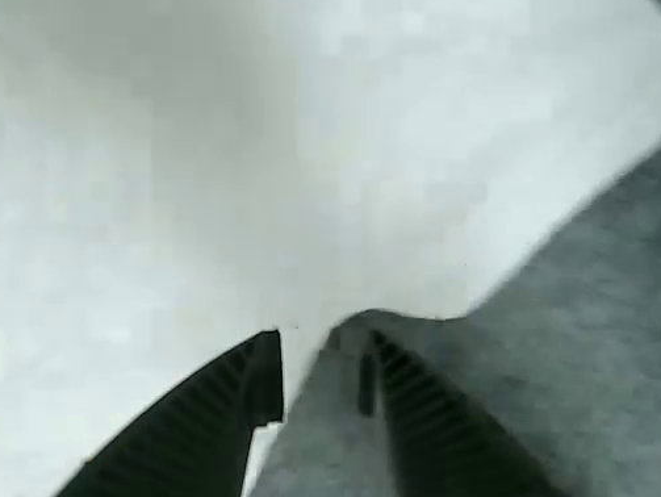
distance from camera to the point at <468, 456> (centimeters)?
roughly 9.1 centimeters
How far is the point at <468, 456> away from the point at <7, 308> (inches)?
roughly 7.3 inches
